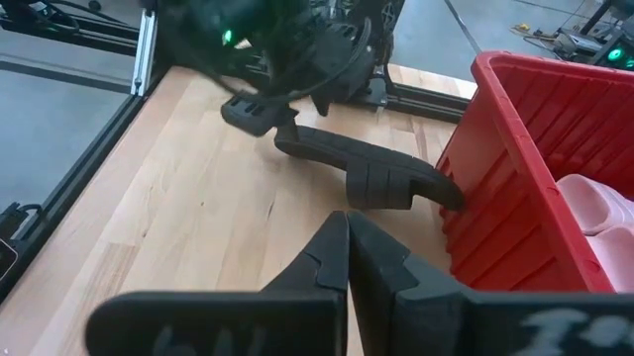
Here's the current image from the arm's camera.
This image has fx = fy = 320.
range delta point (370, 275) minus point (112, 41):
-20.5 inches
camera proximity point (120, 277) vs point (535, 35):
Point (120, 277)
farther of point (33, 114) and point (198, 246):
Point (33, 114)
